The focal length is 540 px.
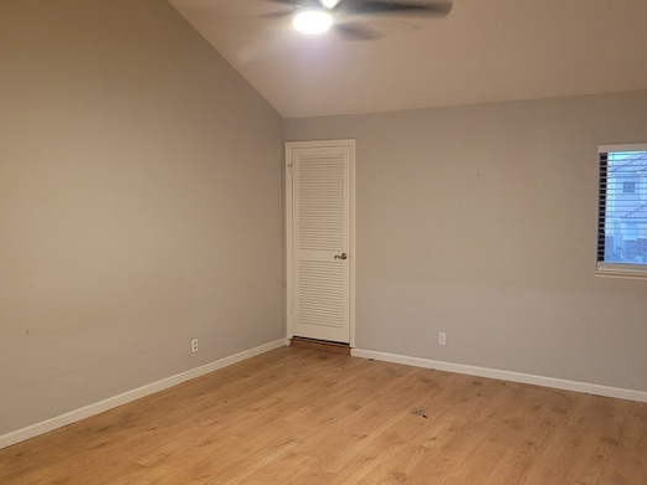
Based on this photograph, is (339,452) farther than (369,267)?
No

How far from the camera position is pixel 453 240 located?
490 centimetres

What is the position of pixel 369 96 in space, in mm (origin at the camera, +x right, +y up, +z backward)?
(428, 1356, -5012)

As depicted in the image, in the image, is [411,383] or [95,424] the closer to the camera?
[95,424]

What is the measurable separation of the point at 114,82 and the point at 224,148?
1.22 m

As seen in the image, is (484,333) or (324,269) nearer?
(484,333)

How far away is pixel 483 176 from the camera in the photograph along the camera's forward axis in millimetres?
4716

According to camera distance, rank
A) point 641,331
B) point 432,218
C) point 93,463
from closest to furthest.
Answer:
point 93,463
point 641,331
point 432,218

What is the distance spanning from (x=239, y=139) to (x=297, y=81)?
780mm

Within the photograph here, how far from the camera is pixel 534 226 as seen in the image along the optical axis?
4484 mm

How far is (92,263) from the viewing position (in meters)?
3.90

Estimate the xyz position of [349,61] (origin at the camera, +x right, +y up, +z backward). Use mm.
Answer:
(221, 1519, -4546)

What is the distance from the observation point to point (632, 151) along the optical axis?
4081 millimetres

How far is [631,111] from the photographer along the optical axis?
13.3 feet

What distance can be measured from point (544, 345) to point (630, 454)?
1.32m

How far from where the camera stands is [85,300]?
3870 millimetres

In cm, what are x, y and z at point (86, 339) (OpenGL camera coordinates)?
(-168, -69, -390)

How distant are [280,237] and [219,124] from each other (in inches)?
56.0

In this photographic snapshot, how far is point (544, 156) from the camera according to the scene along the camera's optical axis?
174 inches

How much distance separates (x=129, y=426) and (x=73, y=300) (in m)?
0.95

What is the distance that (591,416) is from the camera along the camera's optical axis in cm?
385

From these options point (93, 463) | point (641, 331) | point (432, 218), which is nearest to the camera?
point (93, 463)

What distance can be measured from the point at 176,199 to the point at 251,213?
985mm
